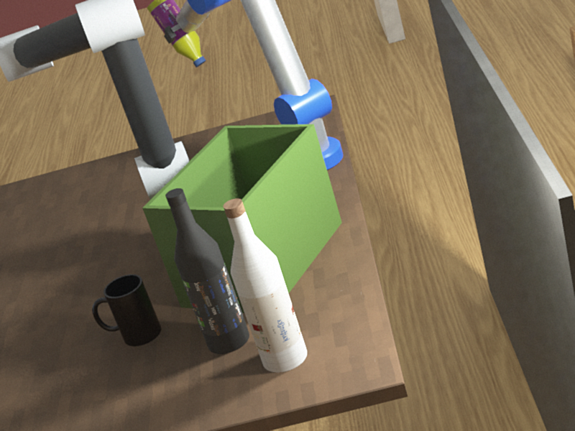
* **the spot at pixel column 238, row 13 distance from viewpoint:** 18.7ft
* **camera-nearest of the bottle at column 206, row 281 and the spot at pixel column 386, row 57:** the bottle at column 206, row 281
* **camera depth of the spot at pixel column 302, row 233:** 6.4ft
